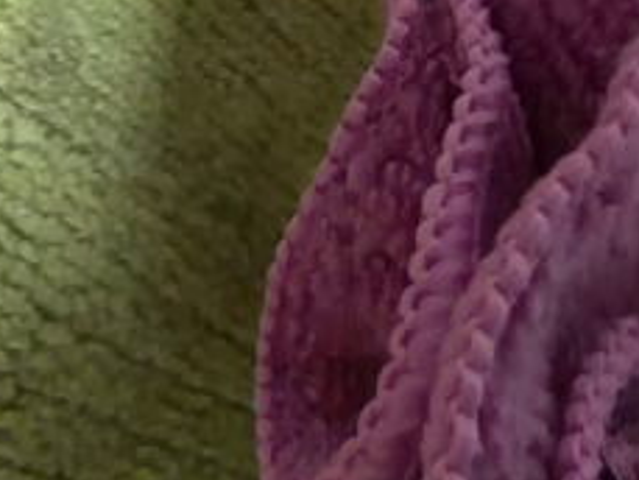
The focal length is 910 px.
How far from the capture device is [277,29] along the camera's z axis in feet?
0.431

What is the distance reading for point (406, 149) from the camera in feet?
0.268

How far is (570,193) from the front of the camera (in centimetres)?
6.6

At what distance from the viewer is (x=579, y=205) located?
6.6 centimetres

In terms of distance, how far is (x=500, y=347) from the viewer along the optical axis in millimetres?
63

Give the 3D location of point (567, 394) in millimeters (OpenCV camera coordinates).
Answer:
(19, 12, 68)

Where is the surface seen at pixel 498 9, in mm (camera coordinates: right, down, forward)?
(16, -21, 80)

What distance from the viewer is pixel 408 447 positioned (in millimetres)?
68

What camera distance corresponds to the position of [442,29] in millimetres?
81

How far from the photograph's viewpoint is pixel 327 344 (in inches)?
3.33

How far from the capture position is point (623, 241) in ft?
0.231
